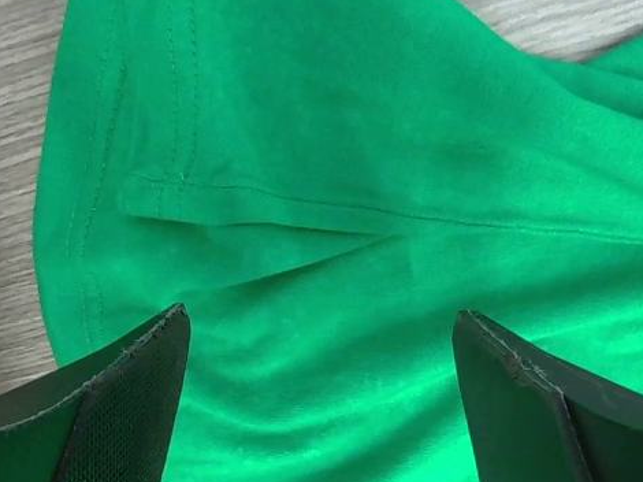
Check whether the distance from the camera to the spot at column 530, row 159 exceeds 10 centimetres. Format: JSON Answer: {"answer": true}
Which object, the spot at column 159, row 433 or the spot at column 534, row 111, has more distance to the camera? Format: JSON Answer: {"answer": "spot at column 534, row 111"}
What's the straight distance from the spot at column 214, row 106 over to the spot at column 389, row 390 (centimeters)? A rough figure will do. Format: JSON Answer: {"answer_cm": 11}
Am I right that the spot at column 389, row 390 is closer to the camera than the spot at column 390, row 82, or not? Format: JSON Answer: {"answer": false}
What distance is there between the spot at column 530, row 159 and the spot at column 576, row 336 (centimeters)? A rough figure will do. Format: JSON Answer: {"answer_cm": 6}
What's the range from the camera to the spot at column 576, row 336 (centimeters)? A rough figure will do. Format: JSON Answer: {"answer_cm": 18}
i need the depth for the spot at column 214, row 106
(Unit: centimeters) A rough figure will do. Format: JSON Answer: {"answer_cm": 16}
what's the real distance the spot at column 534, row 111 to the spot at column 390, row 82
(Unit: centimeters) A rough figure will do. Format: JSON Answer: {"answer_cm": 4}
